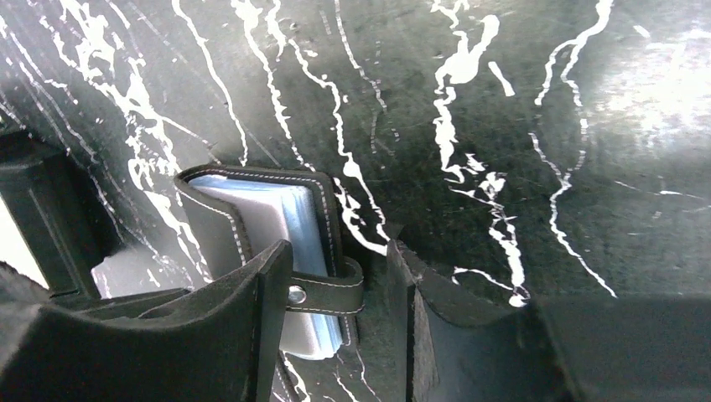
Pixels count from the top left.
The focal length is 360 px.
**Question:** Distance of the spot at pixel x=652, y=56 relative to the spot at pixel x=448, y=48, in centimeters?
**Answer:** 5

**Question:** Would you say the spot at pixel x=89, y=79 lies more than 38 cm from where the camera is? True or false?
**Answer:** False

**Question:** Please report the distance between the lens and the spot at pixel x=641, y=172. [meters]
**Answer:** 0.10

